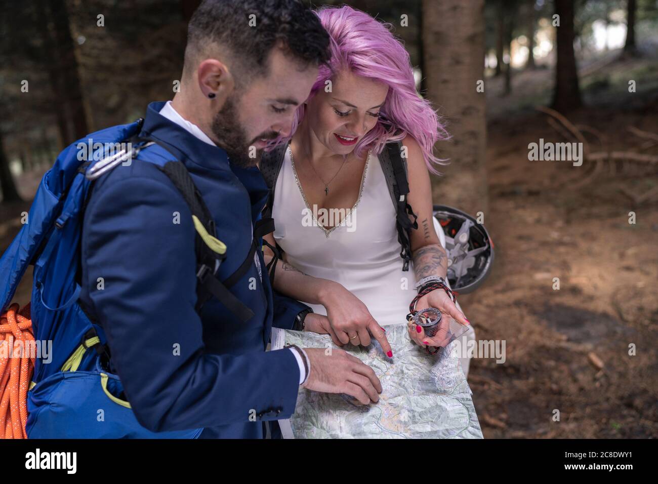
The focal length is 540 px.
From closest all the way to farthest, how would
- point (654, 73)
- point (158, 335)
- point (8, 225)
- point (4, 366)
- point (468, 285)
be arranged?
point (158, 335), point (4, 366), point (468, 285), point (8, 225), point (654, 73)

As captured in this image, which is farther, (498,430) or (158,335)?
(498,430)

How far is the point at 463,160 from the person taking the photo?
4262 millimetres

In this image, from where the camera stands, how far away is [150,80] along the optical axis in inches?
305

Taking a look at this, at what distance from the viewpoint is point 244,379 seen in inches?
49.9

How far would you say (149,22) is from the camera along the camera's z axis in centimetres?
879

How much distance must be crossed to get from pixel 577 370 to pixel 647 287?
1.35 meters

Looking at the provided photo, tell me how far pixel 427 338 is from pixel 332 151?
86 centimetres

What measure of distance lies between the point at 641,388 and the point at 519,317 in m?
1.07

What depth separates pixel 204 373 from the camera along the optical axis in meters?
1.20

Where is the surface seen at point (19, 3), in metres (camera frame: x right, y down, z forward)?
(-5.53, -4.25, 9.61)

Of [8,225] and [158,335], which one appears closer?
[158,335]

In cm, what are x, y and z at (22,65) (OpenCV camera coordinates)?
(-628, -362, 1102)

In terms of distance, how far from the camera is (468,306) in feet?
14.9

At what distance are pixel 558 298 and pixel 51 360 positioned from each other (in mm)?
4181

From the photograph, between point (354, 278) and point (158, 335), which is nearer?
point (158, 335)

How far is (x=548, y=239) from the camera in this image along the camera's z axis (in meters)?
5.85

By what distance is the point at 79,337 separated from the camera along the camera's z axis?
4.44 ft

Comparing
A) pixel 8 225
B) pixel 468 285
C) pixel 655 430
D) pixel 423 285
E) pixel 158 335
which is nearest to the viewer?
pixel 158 335

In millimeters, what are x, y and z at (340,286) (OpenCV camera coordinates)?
(42, 165, 2004)

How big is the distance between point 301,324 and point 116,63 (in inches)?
302

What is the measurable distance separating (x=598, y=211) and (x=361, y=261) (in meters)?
5.25

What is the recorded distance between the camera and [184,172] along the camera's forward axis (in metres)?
1.21
